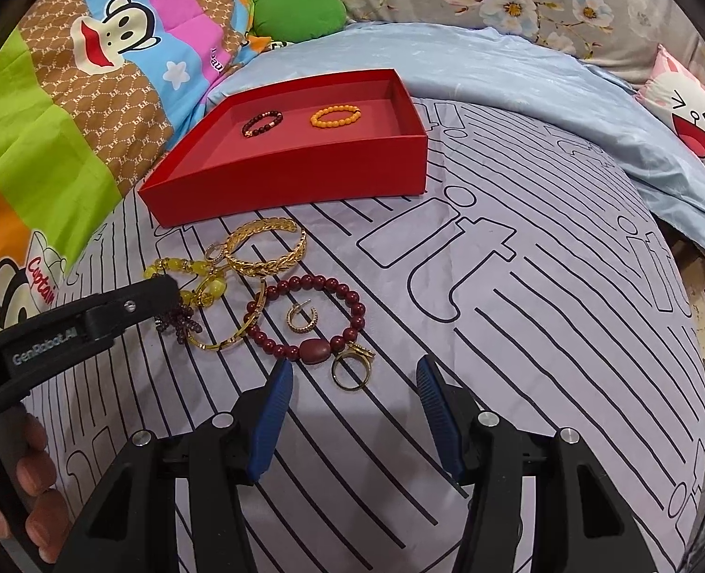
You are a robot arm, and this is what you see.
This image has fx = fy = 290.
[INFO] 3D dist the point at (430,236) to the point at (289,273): 9 centimetres
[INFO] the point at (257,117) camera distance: 35 centimetres
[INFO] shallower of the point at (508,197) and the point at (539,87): the point at (508,197)
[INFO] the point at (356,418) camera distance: 13 centimetres
